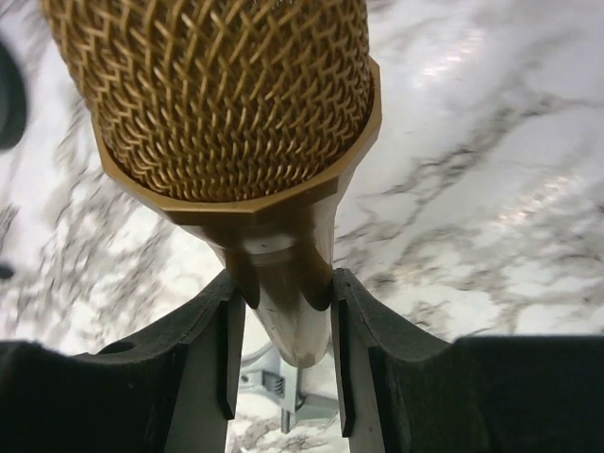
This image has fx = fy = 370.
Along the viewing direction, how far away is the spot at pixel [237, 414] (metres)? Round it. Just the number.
0.33
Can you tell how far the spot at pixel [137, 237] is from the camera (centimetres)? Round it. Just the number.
31
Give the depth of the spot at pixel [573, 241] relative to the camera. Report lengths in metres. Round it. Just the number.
0.21
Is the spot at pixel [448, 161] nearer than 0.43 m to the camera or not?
Yes.
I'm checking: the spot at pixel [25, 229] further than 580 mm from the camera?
No.
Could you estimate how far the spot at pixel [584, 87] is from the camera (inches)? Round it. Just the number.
7
